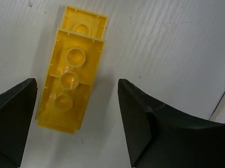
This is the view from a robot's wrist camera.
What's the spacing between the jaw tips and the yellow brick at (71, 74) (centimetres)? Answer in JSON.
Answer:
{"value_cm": 2.1}
